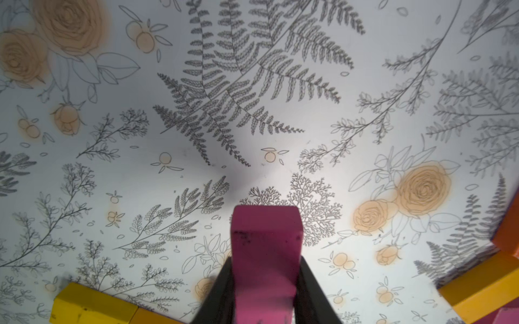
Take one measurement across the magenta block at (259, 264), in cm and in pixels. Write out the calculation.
Physical size ≈ 2.8 cm
Opposite edges: (232, 264), (299, 264)
Size in pixels = 299 - 232 = 67 px
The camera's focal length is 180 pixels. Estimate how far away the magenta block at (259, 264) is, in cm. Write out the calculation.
Depth = focal length × physical size / size in pixels = 180 × 2.8 / 67 = 7.5 cm
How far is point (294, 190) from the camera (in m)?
0.134
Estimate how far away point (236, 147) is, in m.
0.125
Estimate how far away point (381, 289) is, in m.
0.161
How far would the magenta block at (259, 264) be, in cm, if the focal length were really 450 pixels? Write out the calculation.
Depth = focal length × physical size / size in pixels = 450 × 2.8 / 67 = 18.8 cm
